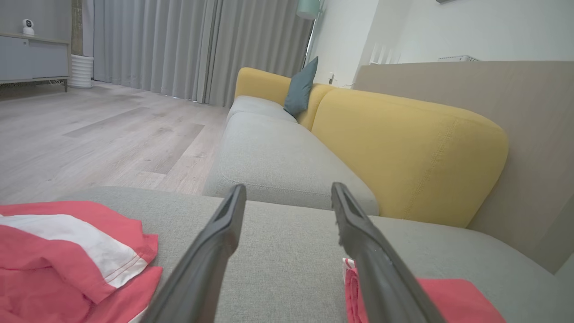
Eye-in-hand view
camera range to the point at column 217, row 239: 3.0 inches
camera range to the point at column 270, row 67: 136.0 inches
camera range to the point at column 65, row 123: 58.2 inches
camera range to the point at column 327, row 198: 26.2 inches
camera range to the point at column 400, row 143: 29.5 inches
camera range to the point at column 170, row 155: 55.8 inches
